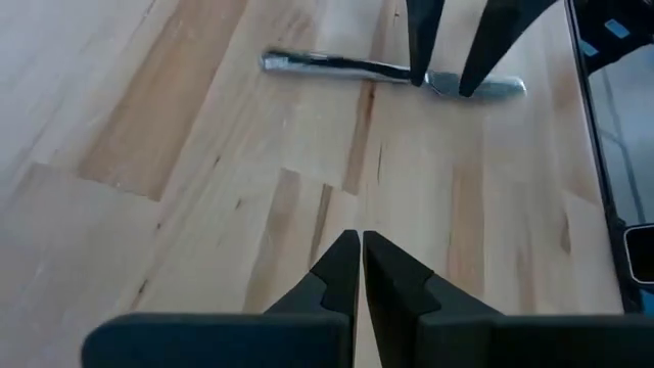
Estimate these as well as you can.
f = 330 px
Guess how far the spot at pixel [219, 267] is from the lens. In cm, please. 13.2 centimetres.
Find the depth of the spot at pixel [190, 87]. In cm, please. 15.2 centimetres.
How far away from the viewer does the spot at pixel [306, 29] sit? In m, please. 0.197 metres.
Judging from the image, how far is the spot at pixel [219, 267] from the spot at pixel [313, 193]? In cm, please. 5.5 centimetres.
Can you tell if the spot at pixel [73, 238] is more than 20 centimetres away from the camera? Nope.
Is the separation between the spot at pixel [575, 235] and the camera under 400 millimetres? Yep.
